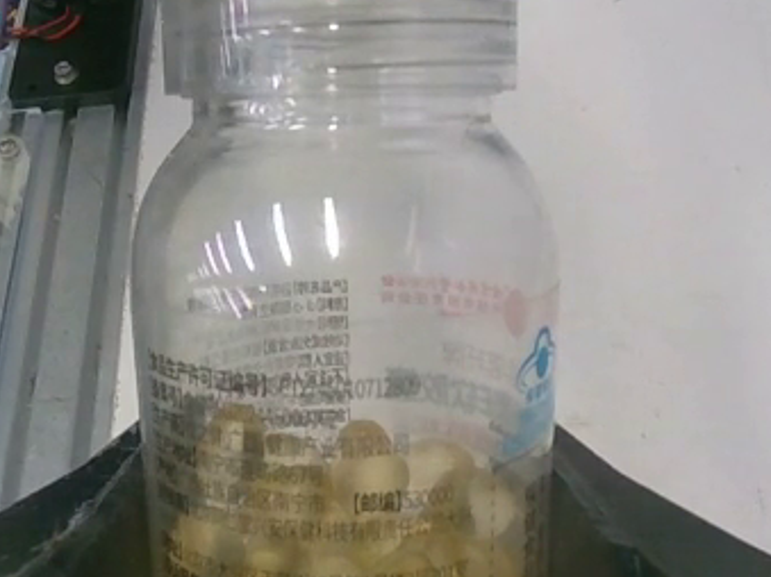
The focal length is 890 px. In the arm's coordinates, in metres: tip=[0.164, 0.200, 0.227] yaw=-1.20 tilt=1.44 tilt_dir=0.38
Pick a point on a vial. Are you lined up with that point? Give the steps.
Vial: at (344, 335)
Going straight down, the gripper lands at: (352, 422)
Error right in the picture ≈ 0.004 m
Error up in the picture ≈ -0.019 m (as if seen from straight overhead; perspective puts the point's pixel above the landing spot)
Picture right, in the arm's axes = (cos(yaw), sin(yaw)) = (cos(-1.20), sin(-1.20)) = (0.362, -0.932)
Picture up, in the arm's axes = (-sin(yaw), cos(yaw)) = (0.932, 0.362)
Move = error right × picture right + error up × picture up = 0.004 × (0.362, -0.932) + (-0.019) × (0.932, 0.362) = (-0.016, -0.011) m
New position = tip + move = (0.164, 0.200) + (-0.016, -0.011) = (0.148, 0.189) m
Distance to move = √((-0.016)² + (-0.011)²) = 0.019 m
Lined up (within 0.02 m)? 0.019 < 0.02, so yes
